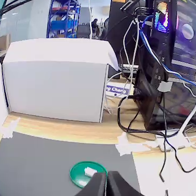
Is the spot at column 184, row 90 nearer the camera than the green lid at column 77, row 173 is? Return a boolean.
False

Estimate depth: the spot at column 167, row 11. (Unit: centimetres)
Estimated at 28.4 cm.

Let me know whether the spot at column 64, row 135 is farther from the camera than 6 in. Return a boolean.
True

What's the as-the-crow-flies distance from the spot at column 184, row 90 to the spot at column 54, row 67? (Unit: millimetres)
Roughly 383 mm.

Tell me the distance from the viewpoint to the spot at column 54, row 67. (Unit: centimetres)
About 37.6 cm from the camera.

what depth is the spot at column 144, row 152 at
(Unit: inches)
Approximately 14.5 in.

